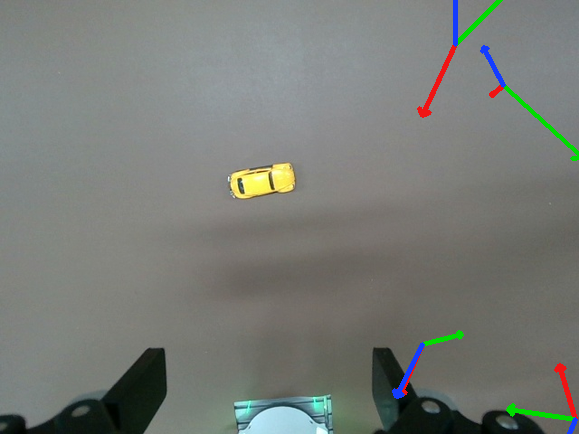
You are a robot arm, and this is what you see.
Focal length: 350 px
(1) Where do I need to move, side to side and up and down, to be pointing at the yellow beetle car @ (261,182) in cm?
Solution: Left by 3.9 centimetres; up by 8.9 centimetres.
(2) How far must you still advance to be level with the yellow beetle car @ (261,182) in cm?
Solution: 40.4 centimetres.
